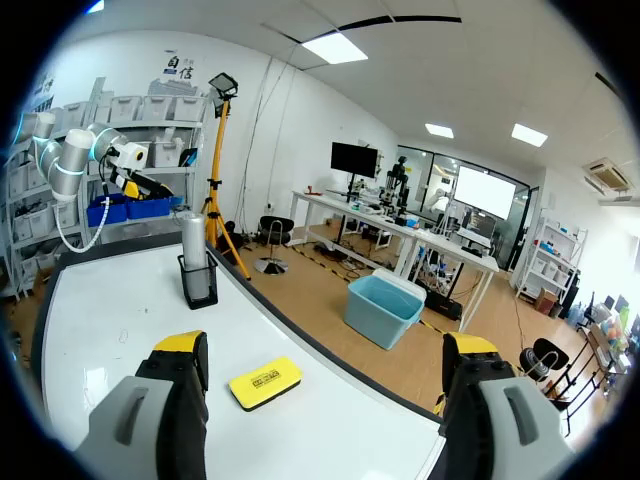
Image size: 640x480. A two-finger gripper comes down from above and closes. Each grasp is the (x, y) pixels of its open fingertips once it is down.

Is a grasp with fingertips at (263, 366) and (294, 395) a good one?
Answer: Yes

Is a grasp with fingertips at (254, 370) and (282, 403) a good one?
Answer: Yes

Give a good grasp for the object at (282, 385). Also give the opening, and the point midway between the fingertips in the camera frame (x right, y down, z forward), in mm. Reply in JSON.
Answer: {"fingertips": [[244, 371], [285, 405]], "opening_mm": 86, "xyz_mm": [-93, 216, 254]}

